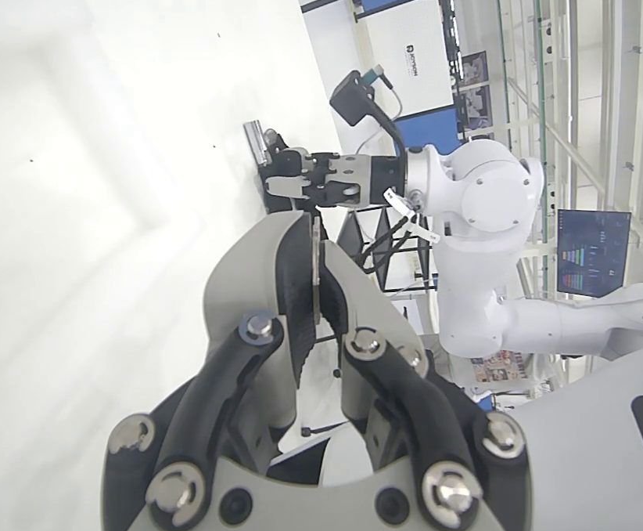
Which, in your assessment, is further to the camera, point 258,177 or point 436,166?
point 258,177

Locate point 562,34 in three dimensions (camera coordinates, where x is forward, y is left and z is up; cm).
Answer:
(535.8, -370.3, 353.3)

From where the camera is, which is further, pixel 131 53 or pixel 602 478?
pixel 602 478

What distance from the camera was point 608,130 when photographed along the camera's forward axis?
198.30 inches

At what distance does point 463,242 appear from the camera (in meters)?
0.454

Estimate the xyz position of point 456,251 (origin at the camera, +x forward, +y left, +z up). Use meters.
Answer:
(0.465, -0.167, 0.017)

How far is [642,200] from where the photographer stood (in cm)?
511.3

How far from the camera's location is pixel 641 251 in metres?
5.145

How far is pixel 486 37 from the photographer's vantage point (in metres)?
5.877

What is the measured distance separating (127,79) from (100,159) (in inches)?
2.96

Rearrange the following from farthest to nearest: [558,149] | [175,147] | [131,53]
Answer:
[558,149], [175,147], [131,53]

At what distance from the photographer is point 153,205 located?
0.949 feet

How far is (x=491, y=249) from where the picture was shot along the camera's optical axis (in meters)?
0.446

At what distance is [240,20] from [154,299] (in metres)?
0.366

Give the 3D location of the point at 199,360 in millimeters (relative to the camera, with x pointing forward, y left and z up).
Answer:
(324, 105, -82)

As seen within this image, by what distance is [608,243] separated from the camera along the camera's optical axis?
4.391 meters

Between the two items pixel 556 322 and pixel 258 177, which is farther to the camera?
pixel 556 322

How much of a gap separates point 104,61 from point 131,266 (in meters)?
0.150

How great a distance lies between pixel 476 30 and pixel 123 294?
24.175 feet

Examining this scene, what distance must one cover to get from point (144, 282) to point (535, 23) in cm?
736.6

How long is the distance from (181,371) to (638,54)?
634.8 cm

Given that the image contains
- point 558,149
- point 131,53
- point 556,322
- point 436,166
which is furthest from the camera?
point 558,149

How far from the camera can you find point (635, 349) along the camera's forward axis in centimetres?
52.6
